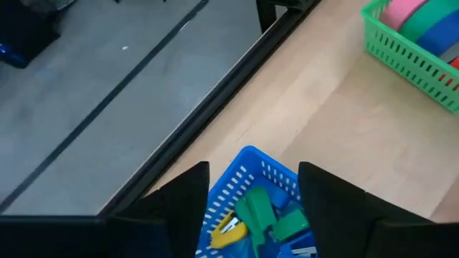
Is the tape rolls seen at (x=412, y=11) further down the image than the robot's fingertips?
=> No
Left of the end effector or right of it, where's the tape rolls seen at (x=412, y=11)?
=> Right
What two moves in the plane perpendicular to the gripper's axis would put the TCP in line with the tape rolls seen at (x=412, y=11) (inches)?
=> 6.7 inches to the right, 3.5 inches up
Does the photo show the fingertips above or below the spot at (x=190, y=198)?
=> Above
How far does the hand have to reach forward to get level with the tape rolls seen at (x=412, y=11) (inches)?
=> 6.3 inches
